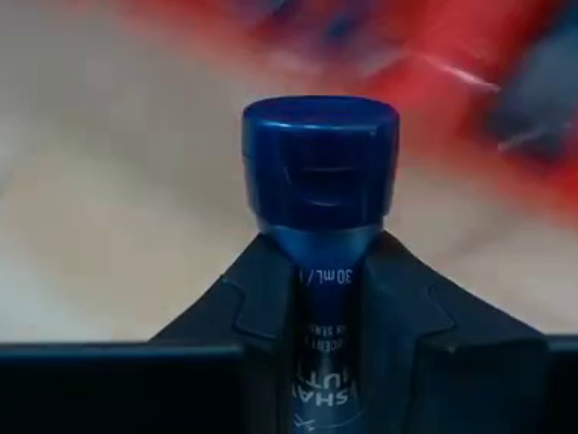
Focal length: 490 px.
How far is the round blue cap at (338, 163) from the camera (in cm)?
8.4
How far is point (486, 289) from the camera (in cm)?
23.0
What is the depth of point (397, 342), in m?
0.067
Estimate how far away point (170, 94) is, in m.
0.232
